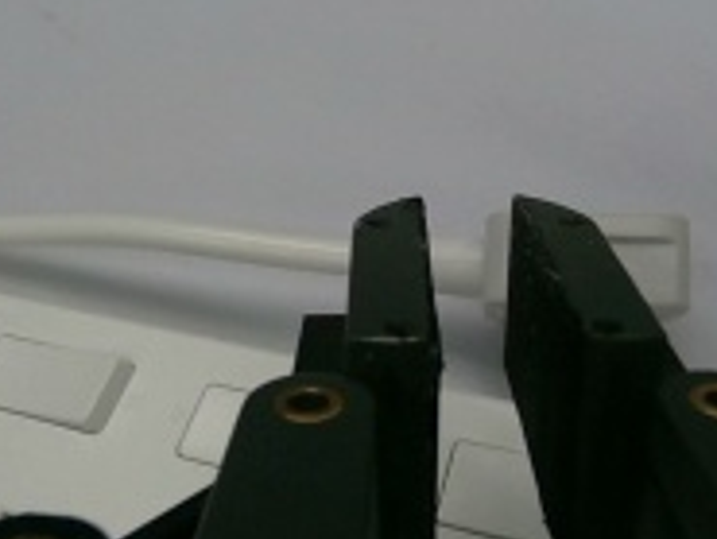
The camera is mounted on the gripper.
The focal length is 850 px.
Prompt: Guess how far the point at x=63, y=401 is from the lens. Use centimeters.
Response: The point at x=63, y=401 sits about 15.0 cm away.

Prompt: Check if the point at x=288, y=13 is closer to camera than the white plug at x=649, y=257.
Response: no

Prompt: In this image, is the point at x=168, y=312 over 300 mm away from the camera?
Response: no

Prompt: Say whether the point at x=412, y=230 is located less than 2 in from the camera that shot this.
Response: no

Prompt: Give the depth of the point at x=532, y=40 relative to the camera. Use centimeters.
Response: I'd estimate 22.7 cm.

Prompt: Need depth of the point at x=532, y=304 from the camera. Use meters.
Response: 0.094 m.

